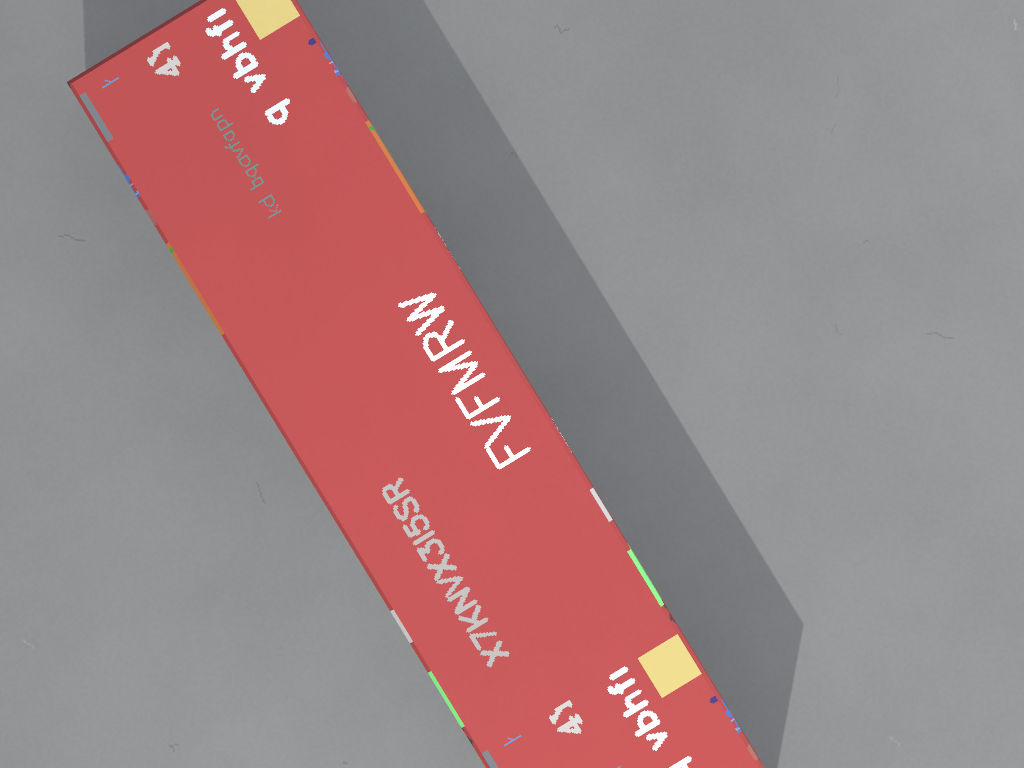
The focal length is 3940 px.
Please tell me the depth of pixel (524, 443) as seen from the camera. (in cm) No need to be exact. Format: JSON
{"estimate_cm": 78}
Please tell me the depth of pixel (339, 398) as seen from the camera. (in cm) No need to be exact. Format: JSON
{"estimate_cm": 78}
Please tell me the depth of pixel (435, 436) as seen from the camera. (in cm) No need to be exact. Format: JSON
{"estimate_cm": 78}
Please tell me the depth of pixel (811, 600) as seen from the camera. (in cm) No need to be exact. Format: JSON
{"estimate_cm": 81}
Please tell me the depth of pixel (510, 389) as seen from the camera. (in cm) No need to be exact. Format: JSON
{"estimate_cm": 78}
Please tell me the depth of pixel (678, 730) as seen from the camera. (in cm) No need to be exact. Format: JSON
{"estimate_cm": 78}
